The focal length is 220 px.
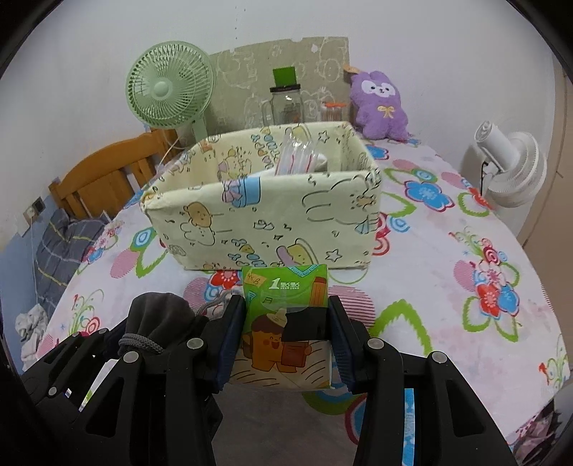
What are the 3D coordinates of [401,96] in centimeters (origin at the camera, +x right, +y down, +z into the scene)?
(34.8, -44.3, 47.9)

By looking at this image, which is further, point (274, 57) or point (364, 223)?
point (274, 57)

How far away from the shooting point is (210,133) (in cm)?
60.8

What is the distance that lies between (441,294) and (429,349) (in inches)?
2.22

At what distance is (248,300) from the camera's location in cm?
11.4

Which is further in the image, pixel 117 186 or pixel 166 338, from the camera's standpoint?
pixel 117 186

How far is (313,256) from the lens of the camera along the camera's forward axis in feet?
0.610

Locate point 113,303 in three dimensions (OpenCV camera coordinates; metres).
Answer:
(-0.211, 0.071, 0.205)

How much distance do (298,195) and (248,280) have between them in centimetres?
6.4

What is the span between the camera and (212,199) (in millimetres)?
148

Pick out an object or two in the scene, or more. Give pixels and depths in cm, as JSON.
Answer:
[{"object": "tissue pack", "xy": [283, 322], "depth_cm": 10.3}]

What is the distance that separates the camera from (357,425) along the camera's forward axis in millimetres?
103

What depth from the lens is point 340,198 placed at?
14.3 cm

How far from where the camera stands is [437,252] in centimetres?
19.5

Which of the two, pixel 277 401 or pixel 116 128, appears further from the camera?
pixel 116 128

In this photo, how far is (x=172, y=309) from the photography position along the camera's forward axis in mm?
110

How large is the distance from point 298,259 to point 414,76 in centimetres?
67.5

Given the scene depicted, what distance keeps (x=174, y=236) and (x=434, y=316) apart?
0.770 ft
